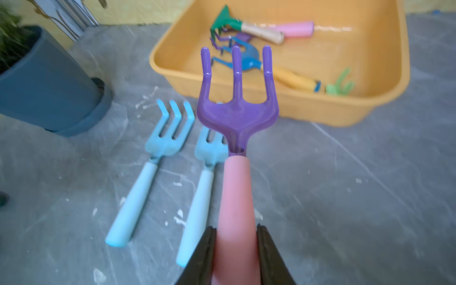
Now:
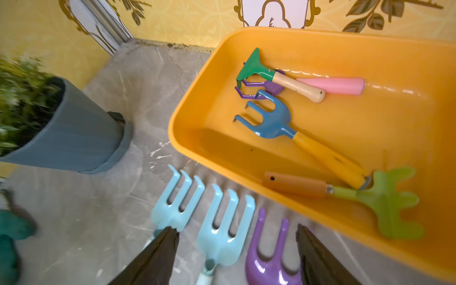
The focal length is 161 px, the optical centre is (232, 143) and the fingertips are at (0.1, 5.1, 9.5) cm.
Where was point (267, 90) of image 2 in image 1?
[238, 39]
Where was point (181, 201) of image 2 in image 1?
[173, 133]
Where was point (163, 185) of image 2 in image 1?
[153, 126]
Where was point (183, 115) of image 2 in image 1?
[164, 52]
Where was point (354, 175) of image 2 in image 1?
[308, 83]
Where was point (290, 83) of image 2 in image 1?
[256, 30]
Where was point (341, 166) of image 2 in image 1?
[299, 78]
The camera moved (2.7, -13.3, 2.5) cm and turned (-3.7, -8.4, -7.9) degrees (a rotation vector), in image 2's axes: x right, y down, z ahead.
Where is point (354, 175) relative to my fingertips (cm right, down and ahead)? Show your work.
In image 1: (308, 83)
Lens distortion: small
With the camera's turn undone = (308, 83) rotated by (3.7, 8.4, 7.9) degrees = (351, 79)
Shift in y = 79 - 175 = -96 px
Pixels from centre = 79 - 143 = -64 px
Depth = (focal length · move down - pixels from centre · move ahead) / shift = (161 · (-13.3) - (-64) · 2.5) / (-96) = (-2141.3 - (-160)) / (-96) = -1981.3 / (-96) = 20.6 cm
Right of the camera ≈ 15.6 cm
Down from the camera ≈ 3.9 cm
Offset = (right, down, depth) - fingertips = (15.6, 3.9, 20.6) - (0.1, 5.1, 9.5) = (15.5, -1.2, 11.1) cm
Between the fingers? no
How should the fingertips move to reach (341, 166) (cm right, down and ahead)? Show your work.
In image 1: (299, 78)
Lens distortion: small
With the camera's turn undone = (299, 78) rotated by (3.7, 8.4, 7.9) degrees = (341, 72)
Shift in y = 72 - 166 = -94 px
Pixels from centre = 72 - 143 = -71 px
Depth = (focal length · move down - pixels from centre · move ahead) / shift = (161 · (-13.3) - (-71) · 2.5) / (-94) = (-2141.3 - (-177.5)) / (-94) = -1963.8 / (-94) = 20.9 cm
Right of the camera ≈ 14.2 cm
Down from the camera ≈ 2.8 cm
Offset = (right, down, depth) - fingertips = (14.2, 2.8, 20.9) - (0.1, 5.1, 9.5) = (14.1, -2.3, 11.4) cm
Between the fingers? no
